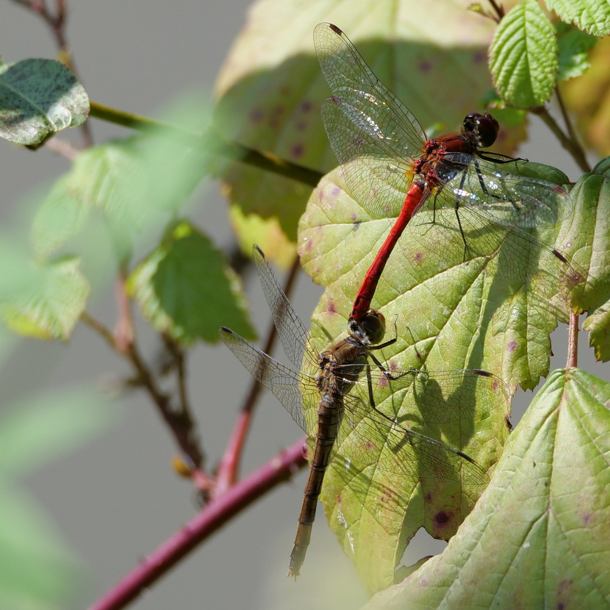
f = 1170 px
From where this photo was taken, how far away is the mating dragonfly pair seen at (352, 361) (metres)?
approx. 0.159 m

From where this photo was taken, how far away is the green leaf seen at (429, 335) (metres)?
approx. 0.149 m

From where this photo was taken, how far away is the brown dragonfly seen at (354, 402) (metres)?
approx. 0.159 m

